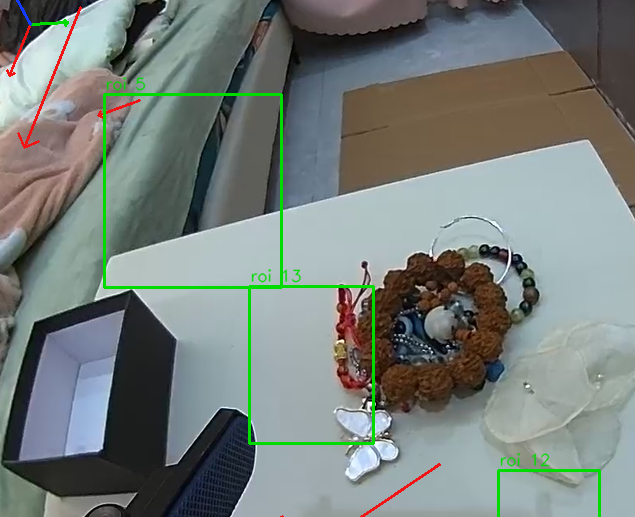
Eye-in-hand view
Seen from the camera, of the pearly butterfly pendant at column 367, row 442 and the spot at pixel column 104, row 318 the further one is the spot at pixel column 104, row 318.
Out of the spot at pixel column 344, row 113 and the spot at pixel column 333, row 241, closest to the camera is the spot at pixel column 333, row 241.
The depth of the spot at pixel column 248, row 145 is 37 inches.
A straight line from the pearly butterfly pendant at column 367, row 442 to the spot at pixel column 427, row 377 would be 2 inches long.
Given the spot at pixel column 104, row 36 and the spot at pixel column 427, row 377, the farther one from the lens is the spot at pixel column 104, row 36.
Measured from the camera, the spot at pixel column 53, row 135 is 25 inches away.
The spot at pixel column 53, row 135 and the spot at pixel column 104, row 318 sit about 18 inches from each other.
